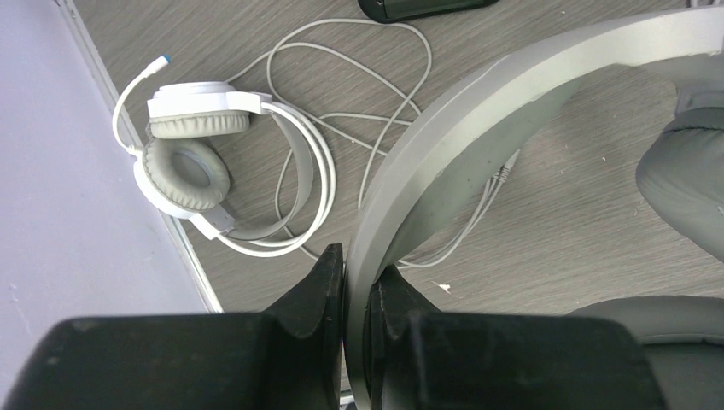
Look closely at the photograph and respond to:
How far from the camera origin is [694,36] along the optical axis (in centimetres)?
7.8

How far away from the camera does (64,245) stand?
0.465 metres

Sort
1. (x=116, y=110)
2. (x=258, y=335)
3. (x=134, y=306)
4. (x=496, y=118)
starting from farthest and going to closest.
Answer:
(x=134, y=306)
(x=116, y=110)
(x=496, y=118)
(x=258, y=335)

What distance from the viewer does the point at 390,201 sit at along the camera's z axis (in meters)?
0.096

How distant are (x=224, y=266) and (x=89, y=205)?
0.677 feet

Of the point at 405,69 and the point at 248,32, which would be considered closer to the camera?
the point at 405,69

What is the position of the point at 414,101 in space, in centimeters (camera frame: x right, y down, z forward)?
(5.3, -10.7, 37.3)

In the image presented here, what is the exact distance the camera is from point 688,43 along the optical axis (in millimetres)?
78

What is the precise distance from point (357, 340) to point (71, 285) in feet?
1.668

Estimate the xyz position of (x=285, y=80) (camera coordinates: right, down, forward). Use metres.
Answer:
(-0.086, -0.143, 0.417)

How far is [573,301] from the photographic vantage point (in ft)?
1.190

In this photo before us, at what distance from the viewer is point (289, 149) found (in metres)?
0.436

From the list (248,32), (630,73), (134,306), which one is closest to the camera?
(630,73)

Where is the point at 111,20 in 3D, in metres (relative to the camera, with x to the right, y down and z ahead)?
(-0.334, -0.250, 0.487)

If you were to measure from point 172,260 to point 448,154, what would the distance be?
602mm

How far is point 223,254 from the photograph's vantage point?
509mm

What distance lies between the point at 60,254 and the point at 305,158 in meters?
0.339

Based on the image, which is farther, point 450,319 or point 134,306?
point 134,306

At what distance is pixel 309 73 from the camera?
1.331 feet

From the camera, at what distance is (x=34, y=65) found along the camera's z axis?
510 millimetres

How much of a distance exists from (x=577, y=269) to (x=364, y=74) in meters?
0.287

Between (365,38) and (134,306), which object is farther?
(134,306)

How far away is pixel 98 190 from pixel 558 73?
61.3cm
